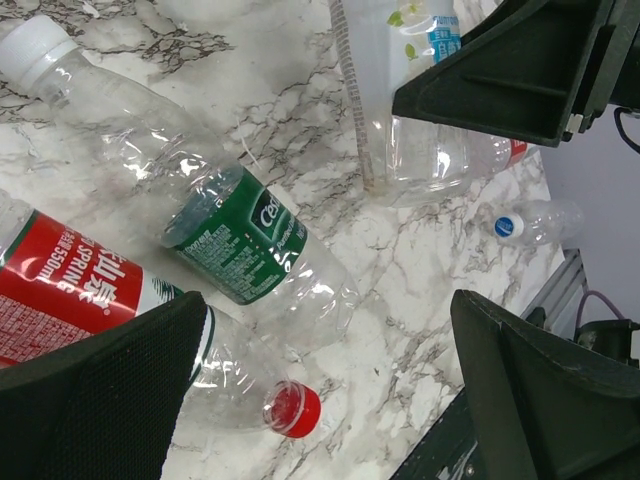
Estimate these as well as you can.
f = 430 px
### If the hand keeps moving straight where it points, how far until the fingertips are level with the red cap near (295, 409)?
10mm in the pointing direction.

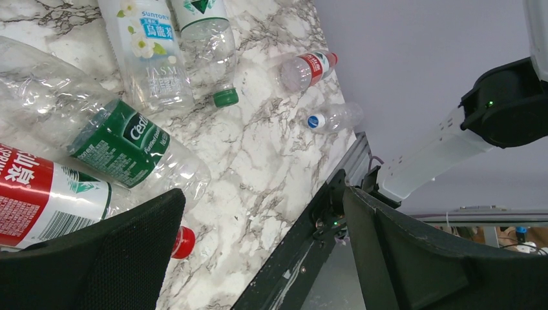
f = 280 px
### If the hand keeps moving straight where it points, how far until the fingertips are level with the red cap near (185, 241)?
34mm in the pointing direction.

